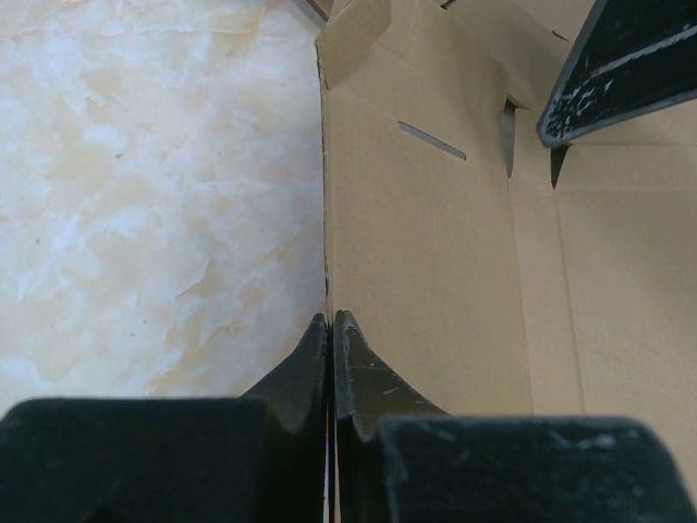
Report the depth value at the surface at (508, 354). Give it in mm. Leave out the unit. 232
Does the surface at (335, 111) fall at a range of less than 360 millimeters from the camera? yes
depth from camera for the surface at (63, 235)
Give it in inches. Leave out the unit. 9.5
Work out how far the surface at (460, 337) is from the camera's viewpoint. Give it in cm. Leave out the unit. 21.1
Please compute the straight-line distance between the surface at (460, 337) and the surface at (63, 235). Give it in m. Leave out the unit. 0.208
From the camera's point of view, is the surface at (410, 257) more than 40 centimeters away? no
